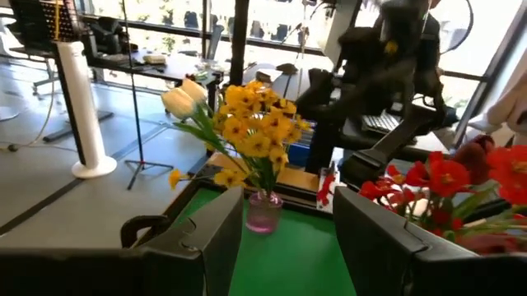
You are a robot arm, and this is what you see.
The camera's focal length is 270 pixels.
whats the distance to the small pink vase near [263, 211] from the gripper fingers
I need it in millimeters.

approximately 406mm

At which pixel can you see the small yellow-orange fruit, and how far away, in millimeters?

I can't answer that: there isn't a small yellow-orange fruit in the photo.

